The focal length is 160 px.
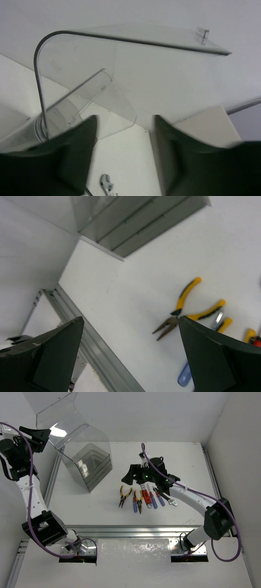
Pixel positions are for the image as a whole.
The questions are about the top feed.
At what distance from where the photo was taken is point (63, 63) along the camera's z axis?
1.935ft

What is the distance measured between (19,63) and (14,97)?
0.457 ft

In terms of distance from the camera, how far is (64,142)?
0.271ft

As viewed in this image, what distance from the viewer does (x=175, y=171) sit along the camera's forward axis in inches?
3.02

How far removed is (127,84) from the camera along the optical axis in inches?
29.40

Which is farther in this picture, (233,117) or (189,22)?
(233,117)

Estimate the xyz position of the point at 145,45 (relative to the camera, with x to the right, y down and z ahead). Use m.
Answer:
(0.051, -0.199, 0.578)

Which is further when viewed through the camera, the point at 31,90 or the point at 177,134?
the point at 31,90

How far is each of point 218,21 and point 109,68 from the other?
1.393 feet

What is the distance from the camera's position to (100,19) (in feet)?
1.56

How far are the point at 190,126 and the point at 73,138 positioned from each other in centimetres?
110.9

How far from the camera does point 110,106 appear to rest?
874 millimetres

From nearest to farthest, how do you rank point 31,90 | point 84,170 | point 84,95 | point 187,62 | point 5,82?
1. point 84,170
2. point 84,95
3. point 5,82
4. point 31,90
5. point 187,62

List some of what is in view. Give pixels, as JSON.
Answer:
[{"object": "lid", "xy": [134, 41]}]

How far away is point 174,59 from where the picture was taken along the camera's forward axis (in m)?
0.65

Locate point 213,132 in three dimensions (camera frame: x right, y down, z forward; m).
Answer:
(0.515, 0.204, 0.990)

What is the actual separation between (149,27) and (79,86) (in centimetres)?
35.5

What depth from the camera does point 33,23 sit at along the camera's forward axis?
456mm
